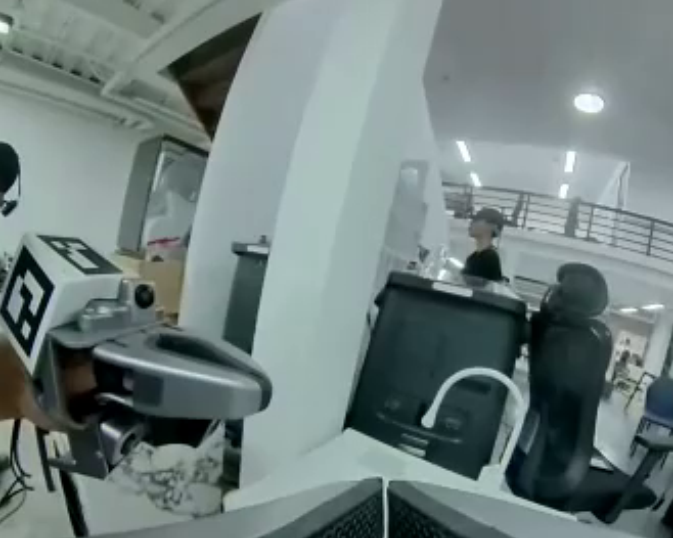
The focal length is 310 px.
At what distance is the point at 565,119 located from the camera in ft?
14.150

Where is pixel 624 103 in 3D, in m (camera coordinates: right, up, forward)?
(4.349, 2.887, 3.466)

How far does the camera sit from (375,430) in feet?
3.391

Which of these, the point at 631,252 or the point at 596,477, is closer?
the point at 596,477

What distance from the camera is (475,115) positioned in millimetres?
4956

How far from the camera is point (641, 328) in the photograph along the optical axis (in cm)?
420.8

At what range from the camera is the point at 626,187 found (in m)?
4.401

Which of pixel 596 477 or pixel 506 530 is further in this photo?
pixel 596 477

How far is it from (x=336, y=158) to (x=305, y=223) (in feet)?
0.587

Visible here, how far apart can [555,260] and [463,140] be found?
292.1 cm

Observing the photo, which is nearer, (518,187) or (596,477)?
(596,477)

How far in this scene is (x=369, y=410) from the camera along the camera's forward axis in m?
1.060

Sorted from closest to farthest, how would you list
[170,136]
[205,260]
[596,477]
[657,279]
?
[596,477] → [205,260] → [170,136] → [657,279]

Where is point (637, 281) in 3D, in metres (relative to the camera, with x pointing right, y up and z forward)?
(5.672, 0.010, 4.292)

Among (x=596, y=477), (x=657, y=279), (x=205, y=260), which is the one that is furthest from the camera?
(x=657, y=279)

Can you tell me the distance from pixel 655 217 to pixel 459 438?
264.27 inches

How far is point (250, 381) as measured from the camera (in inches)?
7.02

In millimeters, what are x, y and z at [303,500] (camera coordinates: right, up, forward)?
(-12, -70, 79)

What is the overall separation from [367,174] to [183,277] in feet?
3.796

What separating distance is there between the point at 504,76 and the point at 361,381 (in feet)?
16.839

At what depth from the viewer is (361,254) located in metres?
0.845

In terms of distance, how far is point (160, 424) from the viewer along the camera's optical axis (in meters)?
0.206

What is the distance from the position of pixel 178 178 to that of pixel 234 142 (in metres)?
0.901
